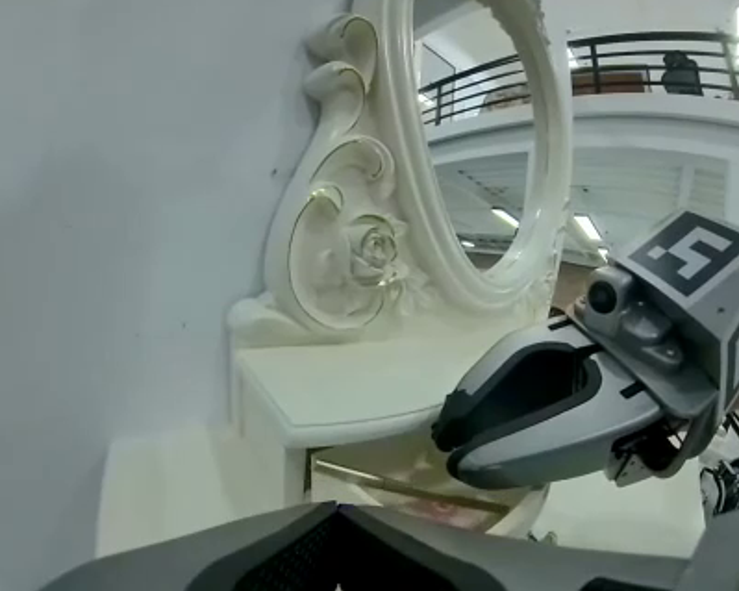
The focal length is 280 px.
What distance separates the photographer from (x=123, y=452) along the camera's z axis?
168 millimetres

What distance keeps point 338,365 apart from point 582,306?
18.2 centimetres

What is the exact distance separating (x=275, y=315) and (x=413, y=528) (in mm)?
199

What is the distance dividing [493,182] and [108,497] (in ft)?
13.560

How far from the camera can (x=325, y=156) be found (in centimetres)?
24.1

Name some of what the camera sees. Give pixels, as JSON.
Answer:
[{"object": "oval mirror", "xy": [473, 110]}, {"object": "drawer", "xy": [423, 495]}]

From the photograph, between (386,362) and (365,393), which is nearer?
(365,393)

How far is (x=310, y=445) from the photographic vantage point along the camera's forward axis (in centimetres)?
12.7

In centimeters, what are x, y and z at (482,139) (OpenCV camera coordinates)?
(121.5, -171.2, 290.9)

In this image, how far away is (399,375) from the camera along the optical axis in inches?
9.08

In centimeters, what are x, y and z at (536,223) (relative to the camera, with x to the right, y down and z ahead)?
(35.4, -16.5, 57.3)

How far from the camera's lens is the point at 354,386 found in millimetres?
192

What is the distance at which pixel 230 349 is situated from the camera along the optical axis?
23.2 centimetres

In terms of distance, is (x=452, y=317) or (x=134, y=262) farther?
(x=452, y=317)

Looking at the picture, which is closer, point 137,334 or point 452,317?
point 137,334

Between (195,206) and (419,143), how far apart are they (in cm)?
22.3

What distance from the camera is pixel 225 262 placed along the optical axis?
0.236 metres

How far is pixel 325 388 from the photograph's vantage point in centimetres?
18.2
